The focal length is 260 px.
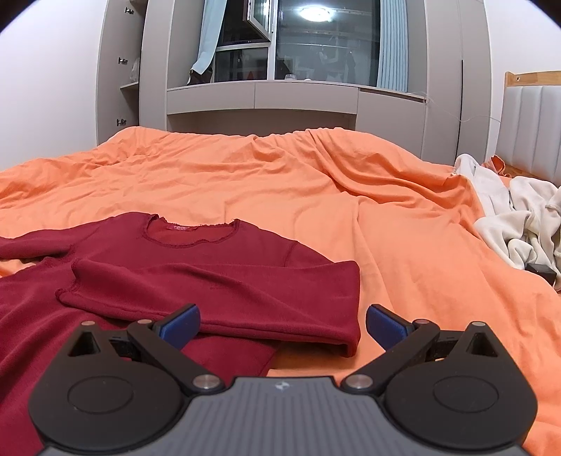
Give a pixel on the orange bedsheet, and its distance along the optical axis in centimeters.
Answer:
(403, 225), 41.4 centimeters

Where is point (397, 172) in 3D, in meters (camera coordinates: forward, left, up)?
(0.630, -0.304, 0.189)

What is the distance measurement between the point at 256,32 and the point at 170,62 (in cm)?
74.5

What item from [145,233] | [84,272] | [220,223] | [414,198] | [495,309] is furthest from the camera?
[414,198]

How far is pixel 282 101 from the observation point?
4.902 ft

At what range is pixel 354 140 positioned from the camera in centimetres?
70.7

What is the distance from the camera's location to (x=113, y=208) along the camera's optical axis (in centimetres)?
47.4

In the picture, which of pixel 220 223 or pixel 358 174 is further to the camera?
pixel 358 174

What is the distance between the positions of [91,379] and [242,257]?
0.282 m

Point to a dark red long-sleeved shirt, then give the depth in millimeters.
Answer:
(217, 256), 324 millimeters

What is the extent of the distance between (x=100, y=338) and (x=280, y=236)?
329 millimetres

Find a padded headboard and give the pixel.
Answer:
[533, 123]

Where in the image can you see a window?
[309, 46]

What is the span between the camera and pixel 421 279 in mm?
270

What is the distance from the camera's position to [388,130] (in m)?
1.462

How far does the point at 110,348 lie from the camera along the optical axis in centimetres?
6.3

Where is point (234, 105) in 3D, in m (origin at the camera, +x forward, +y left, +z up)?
(1.546, 0.333, 0.920)

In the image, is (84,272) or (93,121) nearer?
(84,272)

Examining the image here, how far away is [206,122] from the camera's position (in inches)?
68.67

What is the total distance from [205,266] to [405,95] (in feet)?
5.524

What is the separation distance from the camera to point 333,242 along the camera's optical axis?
0.388 metres
